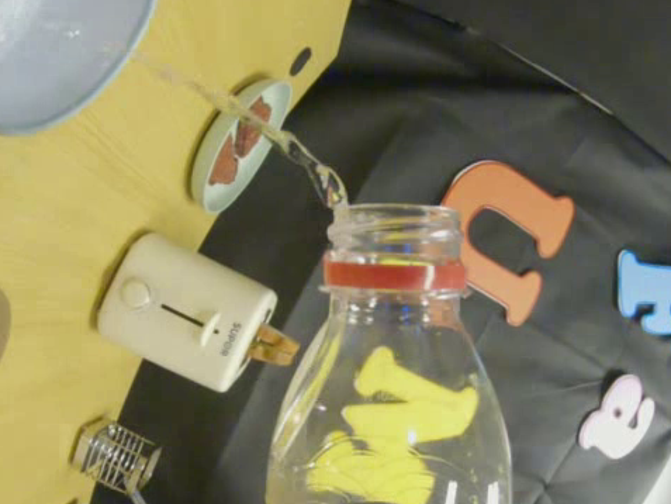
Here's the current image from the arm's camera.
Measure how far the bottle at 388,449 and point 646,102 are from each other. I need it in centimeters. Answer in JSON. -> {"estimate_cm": 114.0}
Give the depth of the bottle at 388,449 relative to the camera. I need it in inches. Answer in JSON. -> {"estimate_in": 3.1}
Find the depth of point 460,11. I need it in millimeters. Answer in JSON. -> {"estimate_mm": 847}
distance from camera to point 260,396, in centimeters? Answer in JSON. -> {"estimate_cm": 77.8}
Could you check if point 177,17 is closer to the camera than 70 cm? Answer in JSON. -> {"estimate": true}
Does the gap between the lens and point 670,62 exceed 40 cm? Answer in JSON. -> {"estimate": true}
